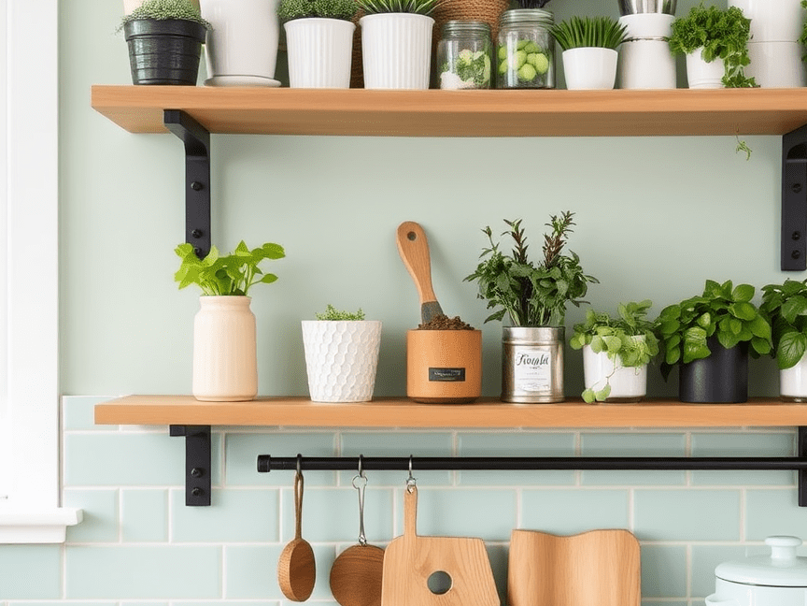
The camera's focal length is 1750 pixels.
I'd like to know the distance between the black ceramic pot at (164, 50) and the canister lid at (784, 567). approx. 0.9 m
Would a ruler show the wooden spoon with long handle at (298, 553) as wider than 0.081 m? (yes/no) no
Where along the depth axis is the canister lid, counting from the camera? approx. 2.1 m
distance from camera to the wooden spoon with long handle at (298, 553)? approx. 2.2 m
